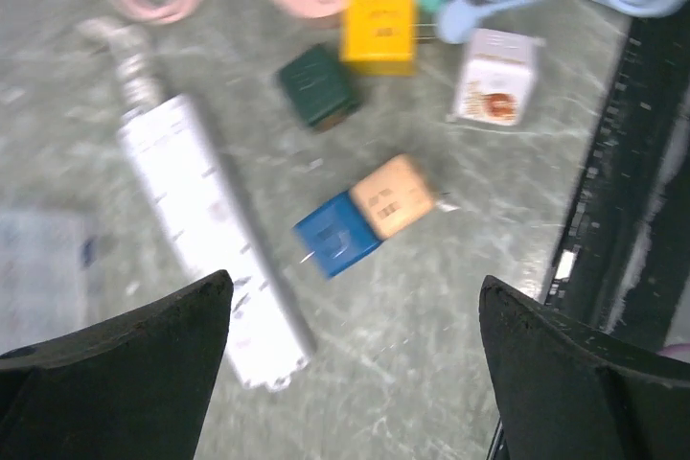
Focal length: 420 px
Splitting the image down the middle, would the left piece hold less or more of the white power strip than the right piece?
more
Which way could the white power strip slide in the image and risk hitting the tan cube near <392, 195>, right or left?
right
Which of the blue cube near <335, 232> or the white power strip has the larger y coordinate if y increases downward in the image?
the blue cube
